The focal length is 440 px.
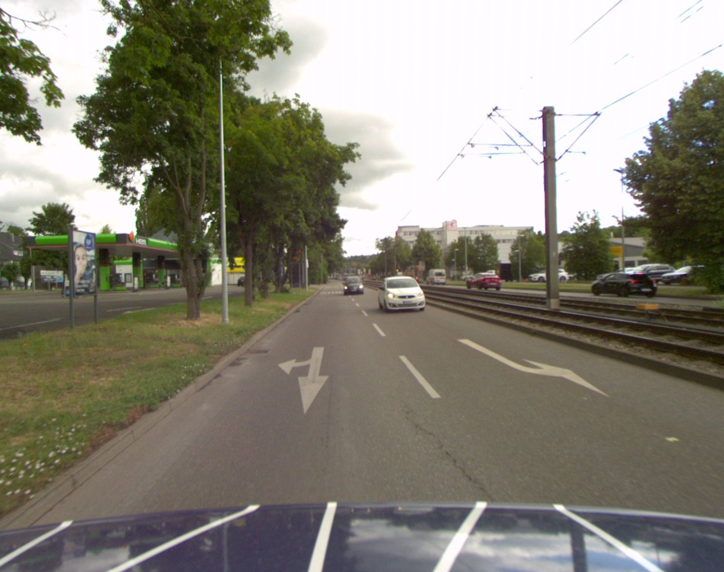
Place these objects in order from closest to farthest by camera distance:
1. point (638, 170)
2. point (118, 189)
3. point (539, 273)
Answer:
point (118, 189) → point (638, 170) → point (539, 273)

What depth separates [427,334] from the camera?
12.7m

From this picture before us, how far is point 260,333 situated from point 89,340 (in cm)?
449

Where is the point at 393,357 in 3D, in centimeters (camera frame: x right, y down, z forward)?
(60, 151, 936)

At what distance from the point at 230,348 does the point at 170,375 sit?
269 centimetres

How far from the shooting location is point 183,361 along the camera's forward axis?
8017mm

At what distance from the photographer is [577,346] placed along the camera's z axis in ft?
30.0

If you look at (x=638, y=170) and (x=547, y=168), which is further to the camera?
(x=638, y=170)

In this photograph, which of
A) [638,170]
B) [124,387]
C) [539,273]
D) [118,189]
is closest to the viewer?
[124,387]

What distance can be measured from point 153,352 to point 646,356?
8971 mm

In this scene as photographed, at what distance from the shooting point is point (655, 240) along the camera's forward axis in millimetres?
27136

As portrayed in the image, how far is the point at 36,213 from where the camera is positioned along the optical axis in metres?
61.3

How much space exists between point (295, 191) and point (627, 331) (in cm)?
1142

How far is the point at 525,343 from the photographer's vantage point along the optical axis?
10.2m

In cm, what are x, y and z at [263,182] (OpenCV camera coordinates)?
(-407, -413, 1740)

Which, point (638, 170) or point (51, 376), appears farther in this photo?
point (638, 170)

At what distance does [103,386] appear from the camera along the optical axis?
5.98m

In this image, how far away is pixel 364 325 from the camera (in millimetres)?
15511

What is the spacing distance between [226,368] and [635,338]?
29.9ft

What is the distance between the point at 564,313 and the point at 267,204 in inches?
444

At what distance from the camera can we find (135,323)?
38.5 ft

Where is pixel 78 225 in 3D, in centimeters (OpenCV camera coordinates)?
(-4263, -890, 6281)

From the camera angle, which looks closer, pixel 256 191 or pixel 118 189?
pixel 118 189
